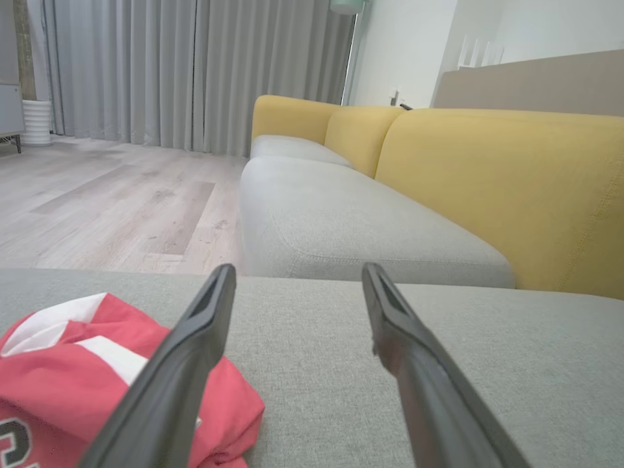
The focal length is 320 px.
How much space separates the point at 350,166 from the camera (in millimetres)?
1869

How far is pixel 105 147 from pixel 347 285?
3291 mm

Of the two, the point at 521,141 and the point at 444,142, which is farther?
the point at 444,142

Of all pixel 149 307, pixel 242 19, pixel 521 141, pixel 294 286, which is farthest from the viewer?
pixel 242 19

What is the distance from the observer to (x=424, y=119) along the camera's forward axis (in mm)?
1334

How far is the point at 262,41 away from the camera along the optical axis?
3.188 metres

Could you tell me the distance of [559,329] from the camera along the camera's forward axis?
38.3 centimetres

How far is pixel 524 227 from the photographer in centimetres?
77.7

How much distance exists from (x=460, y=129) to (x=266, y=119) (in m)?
1.997

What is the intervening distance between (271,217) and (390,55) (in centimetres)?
217.1

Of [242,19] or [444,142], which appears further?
[242,19]

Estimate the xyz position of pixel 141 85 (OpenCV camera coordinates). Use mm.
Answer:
(-1702, -1486, 3111)

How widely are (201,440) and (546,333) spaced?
1.300ft

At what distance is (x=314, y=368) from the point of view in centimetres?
25.4

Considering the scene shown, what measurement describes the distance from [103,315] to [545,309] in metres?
0.524

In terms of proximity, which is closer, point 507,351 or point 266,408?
point 266,408

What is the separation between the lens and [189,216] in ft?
5.196

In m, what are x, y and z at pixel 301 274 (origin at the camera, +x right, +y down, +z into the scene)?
(-0.019, 0.076, 0.589)

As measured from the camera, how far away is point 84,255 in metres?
1.080

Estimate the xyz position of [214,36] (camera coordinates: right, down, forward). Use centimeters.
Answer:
(-94.8, -192.7, 309.6)

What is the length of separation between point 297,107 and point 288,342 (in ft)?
8.857

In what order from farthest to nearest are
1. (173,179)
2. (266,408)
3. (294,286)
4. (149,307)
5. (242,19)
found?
(242,19), (173,179), (294,286), (149,307), (266,408)

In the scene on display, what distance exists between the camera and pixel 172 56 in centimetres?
308.3
